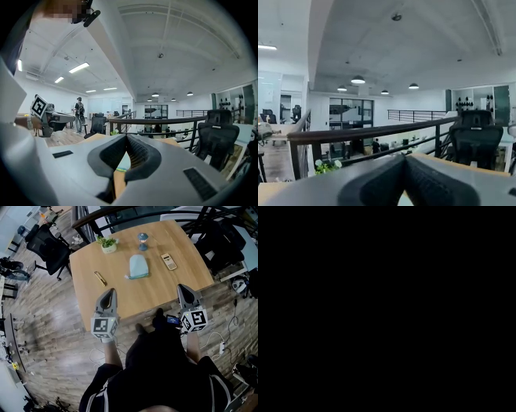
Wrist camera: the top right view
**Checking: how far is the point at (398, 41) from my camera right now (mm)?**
roughly 3783 mm

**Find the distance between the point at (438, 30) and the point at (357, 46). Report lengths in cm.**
roughly 289.1 cm

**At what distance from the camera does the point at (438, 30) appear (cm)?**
roughly 296.9 cm

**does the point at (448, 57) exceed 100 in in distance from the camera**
yes

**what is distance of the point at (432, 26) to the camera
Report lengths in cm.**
roughly 284.2 cm

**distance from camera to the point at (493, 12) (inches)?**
roughly 67.3 in

